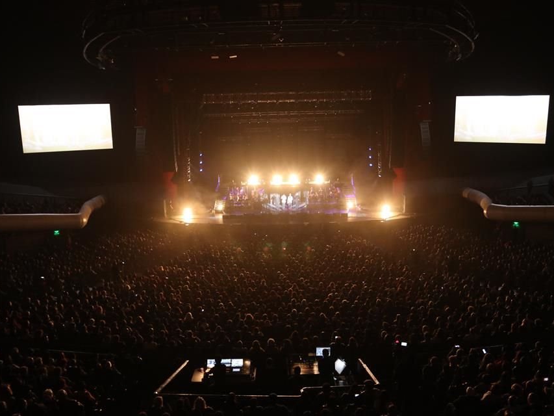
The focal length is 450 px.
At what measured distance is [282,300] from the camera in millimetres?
10054

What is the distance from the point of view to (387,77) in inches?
870

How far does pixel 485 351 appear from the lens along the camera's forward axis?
24.7ft

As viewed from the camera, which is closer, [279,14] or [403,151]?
[279,14]

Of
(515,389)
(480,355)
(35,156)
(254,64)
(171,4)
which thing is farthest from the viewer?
(35,156)

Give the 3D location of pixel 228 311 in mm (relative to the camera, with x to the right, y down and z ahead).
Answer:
(-1008, 2134, 9427)

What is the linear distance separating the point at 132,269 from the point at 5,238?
7121 mm

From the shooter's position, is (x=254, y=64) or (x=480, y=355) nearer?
(x=480, y=355)

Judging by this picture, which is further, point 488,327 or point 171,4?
point 171,4

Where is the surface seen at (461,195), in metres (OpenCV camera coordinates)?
(9.57, -0.62, 23.46)

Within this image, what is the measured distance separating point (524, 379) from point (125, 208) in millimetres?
21435

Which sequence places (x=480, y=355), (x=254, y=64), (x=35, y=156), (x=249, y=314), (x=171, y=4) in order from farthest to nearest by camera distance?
(x=35, y=156), (x=254, y=64), (x=171, y=4), (x=249, y=314), (x=480, y=355)

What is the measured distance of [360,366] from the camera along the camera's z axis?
7.51 metres

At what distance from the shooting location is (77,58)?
23409 mm

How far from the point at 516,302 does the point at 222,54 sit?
1471 cm

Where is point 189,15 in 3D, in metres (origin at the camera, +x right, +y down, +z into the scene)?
(-2.70, -5.92, 14.04)

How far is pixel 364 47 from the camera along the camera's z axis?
62.2ft

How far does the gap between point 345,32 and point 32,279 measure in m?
12.7

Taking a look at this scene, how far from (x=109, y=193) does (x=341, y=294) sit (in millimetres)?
17925

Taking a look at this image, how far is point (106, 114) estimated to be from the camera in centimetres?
2375

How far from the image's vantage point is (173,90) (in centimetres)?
2202

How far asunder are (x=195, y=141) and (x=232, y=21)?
14.7 meters

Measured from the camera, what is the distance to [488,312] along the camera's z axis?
351 inches
